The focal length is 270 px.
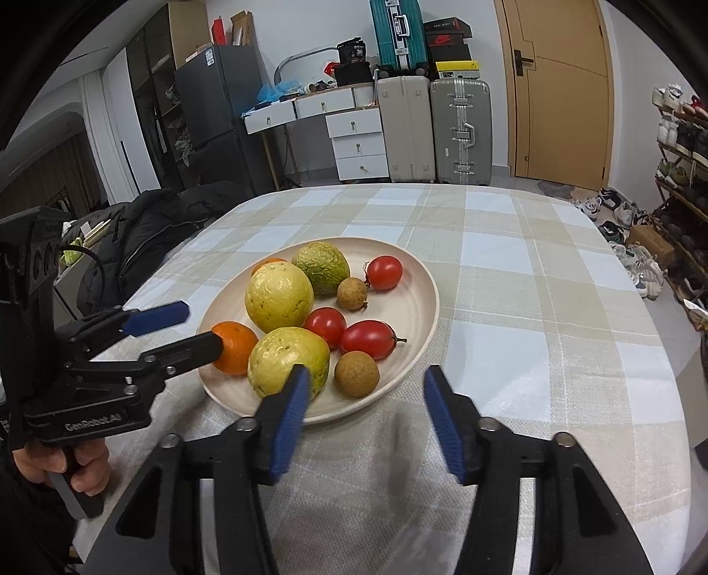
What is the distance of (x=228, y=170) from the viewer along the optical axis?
192.0cm

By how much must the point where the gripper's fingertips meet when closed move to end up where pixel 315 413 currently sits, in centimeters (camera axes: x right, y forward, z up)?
(-3.3, 2.9, -3.0)

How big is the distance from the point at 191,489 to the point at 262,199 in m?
0.60

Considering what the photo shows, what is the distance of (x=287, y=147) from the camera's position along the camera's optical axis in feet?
6.99

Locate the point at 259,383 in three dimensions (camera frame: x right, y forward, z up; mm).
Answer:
(-60, 141, -44)

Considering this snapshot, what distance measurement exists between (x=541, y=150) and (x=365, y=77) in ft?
5.12

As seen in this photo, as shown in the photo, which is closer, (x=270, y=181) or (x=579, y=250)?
(x=579, y=250)

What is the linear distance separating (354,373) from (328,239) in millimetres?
172

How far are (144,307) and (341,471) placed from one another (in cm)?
36.8

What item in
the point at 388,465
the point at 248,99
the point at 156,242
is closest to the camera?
the point at 388,465

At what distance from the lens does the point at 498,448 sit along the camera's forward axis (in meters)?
0.06

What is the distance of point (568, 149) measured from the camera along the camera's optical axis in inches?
62.26

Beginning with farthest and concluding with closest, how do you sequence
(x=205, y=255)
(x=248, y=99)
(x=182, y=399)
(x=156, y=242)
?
(x=248, y=99), (x=156, y=242), (x=205, y=255), (x=182, y=399)

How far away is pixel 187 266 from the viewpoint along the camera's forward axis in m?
0.36

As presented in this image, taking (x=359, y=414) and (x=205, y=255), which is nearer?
(x=359, y=414)

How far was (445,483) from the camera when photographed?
0.393 feet

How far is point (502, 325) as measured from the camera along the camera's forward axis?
0.638 feet

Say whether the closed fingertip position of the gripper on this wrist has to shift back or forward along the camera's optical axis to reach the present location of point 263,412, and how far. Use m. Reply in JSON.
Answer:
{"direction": "back", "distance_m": 0.046}

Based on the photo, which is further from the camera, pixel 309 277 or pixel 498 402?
pixel 309 277

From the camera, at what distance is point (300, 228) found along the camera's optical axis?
382 mm

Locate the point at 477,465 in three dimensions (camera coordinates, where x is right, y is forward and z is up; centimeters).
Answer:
(3.2, 6.4, -4.6)

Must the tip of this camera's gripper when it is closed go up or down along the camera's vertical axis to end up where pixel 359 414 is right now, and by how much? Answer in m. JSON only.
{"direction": "down", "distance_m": 0.031}

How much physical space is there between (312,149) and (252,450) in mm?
2599

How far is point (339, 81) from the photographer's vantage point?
1438 mm

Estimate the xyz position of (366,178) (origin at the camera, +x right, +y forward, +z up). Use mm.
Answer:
(0, 1842, 937)

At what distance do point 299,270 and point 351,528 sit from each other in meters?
0.18

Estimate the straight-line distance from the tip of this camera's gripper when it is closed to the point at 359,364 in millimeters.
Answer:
26
